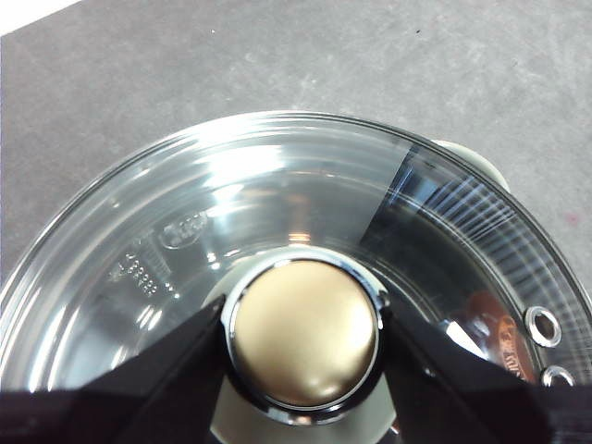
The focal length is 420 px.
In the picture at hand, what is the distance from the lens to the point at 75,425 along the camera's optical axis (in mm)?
59

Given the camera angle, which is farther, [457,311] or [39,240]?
[457,311]

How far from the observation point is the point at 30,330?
0.161 m

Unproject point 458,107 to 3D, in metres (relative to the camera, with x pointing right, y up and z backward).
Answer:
(0.155, 0.115, -0.421)

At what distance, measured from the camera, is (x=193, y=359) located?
4.01 inches

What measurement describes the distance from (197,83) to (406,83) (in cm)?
21.2

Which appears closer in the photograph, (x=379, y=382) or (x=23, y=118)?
(x=379, y=382)

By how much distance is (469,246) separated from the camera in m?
0.193

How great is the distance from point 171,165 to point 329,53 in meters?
0.314

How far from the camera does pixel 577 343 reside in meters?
0.172

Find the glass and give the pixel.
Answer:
[278,185]

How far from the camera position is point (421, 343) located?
3.80 inches

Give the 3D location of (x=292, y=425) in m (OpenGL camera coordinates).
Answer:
(-0.003, -0.050, -0.105)

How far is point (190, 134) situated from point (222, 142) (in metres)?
0.015

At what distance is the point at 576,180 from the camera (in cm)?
38.4

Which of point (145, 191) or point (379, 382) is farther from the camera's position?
point (145, 191)

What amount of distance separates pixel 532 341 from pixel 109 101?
1.311 feet

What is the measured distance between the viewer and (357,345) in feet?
0.348
